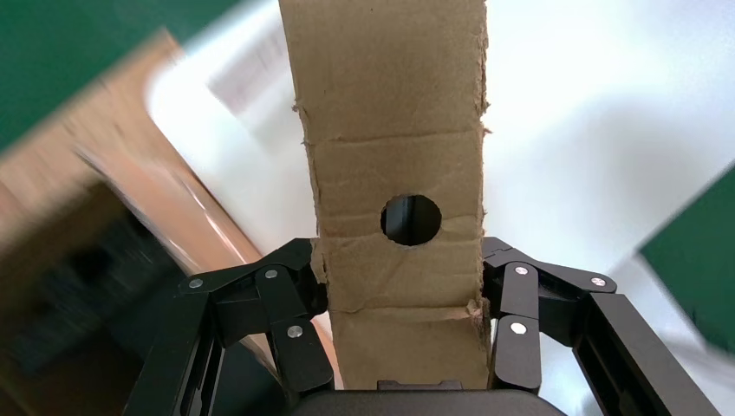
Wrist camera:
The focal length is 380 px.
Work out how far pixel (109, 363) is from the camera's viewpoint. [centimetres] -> The camera is 49.0 cm from pixel (109, 363).
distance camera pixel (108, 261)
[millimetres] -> It's roughly 462 mm from the lens.
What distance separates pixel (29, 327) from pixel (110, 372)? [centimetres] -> Just about 10.6 cm.
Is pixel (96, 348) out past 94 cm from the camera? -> no
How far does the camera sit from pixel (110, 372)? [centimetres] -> Depth: 48.3 cm.
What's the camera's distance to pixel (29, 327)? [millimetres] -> Around 440 mm.
